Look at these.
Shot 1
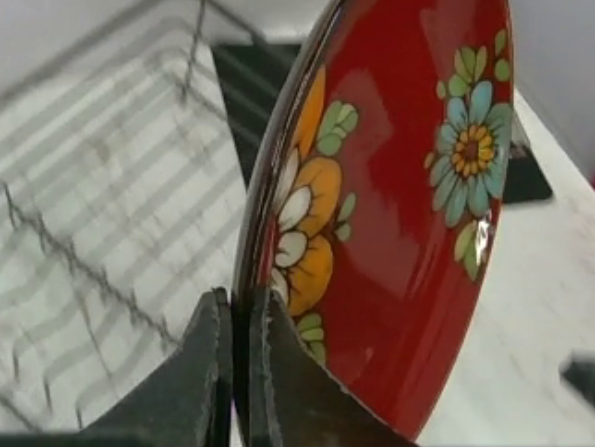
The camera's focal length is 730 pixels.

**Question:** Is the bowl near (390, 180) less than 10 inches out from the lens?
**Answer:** yes

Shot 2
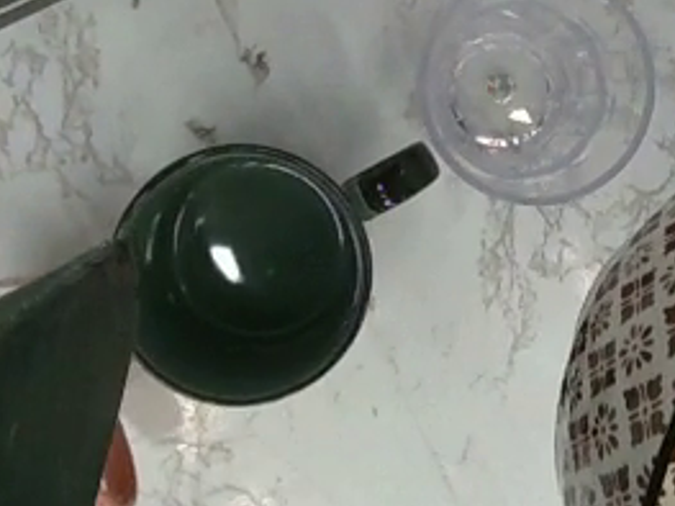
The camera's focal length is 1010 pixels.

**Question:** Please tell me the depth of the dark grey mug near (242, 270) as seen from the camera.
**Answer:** 17.1 inches

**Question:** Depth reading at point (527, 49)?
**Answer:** 16.8 inches

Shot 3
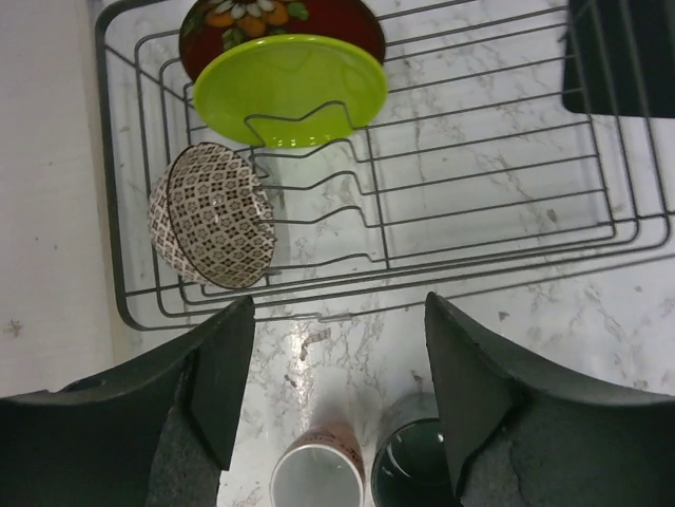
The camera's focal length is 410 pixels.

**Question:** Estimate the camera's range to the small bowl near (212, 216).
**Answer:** 14.0 inches

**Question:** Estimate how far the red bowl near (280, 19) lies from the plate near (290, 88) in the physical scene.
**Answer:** 1.9 inches

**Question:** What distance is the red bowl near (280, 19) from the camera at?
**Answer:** 10.5 inches

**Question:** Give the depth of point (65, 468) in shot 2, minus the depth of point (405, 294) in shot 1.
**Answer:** -3.5 inches

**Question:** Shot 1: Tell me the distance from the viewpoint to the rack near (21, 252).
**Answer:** 21.7 inches

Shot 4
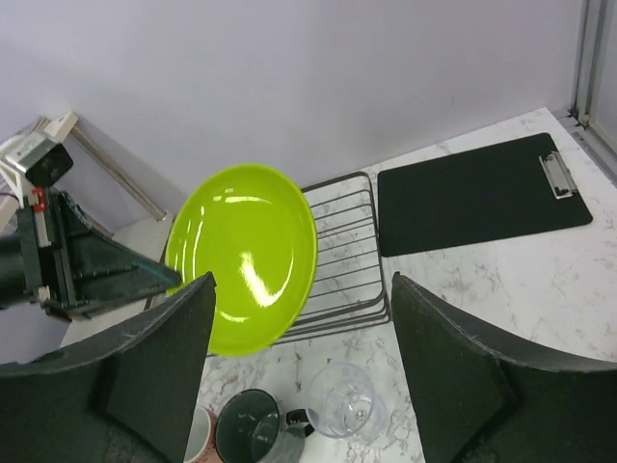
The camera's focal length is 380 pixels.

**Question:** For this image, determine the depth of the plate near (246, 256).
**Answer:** 12.2 inches

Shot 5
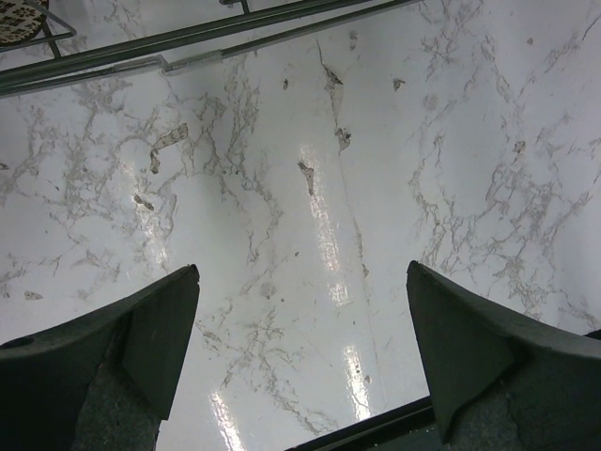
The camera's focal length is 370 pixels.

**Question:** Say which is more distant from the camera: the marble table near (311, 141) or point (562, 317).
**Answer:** point (562, 317)

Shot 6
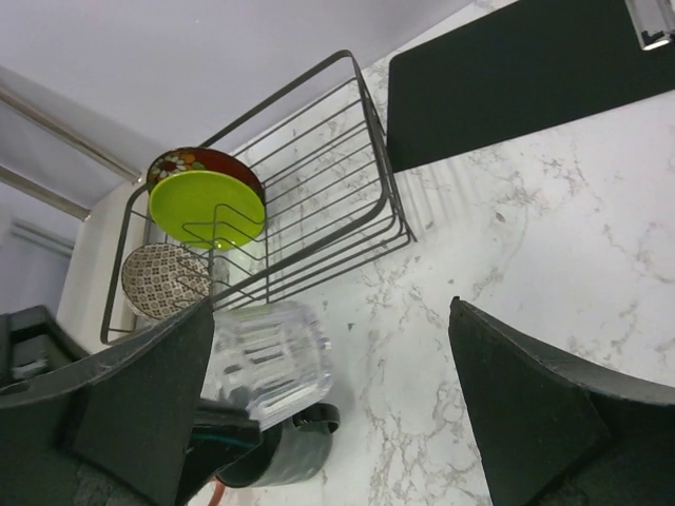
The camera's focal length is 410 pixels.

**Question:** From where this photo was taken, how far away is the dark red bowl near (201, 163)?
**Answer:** 20.1 inches

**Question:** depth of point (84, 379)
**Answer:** 3.2 inches

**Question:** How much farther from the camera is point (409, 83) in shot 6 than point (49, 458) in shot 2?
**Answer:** 17.3 inches

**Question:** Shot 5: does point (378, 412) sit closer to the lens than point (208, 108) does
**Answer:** no

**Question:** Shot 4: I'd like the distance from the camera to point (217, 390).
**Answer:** 23.8 inches

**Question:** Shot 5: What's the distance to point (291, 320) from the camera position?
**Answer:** 12.2 inches

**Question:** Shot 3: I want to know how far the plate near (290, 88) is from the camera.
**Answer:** 12.0 inches

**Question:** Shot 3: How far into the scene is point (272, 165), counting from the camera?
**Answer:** 15.9 inches

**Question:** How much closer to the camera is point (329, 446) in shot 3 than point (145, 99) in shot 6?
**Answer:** 13.9 inches

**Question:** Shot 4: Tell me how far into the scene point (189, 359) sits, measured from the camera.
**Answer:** 4.6 inches

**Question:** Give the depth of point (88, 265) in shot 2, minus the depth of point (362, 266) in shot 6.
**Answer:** -13.4 inches

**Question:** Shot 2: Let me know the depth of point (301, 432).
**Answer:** 17.7 inches

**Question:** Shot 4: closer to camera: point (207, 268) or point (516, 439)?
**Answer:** point (516, 439)

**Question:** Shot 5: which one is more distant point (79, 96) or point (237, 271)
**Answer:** point (237, 271)

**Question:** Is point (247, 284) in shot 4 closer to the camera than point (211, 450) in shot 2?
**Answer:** yes

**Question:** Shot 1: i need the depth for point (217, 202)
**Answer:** 24.5 inches

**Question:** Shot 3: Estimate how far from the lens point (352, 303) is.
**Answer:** 15.2 inches

